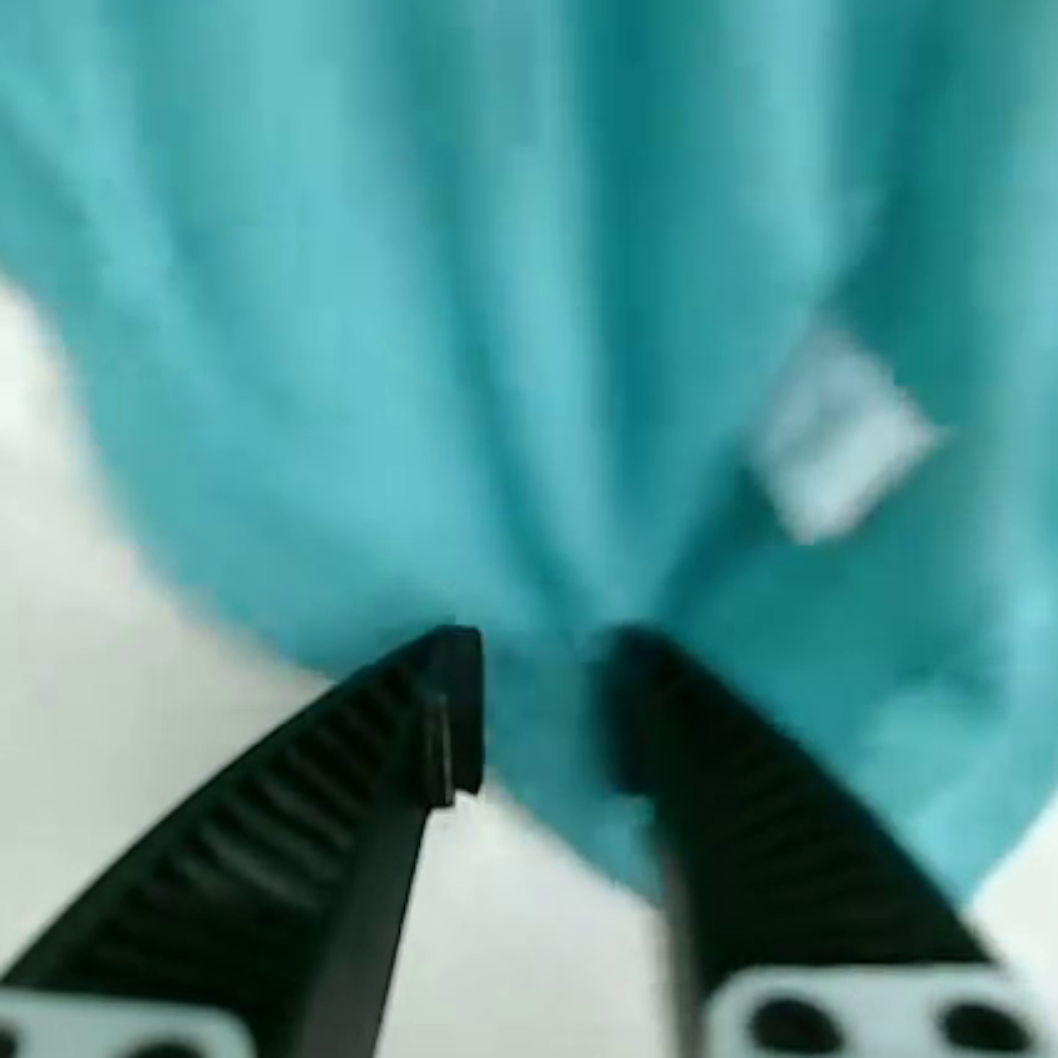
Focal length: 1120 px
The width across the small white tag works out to 1.9 cm.
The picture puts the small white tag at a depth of 12.6 cm.
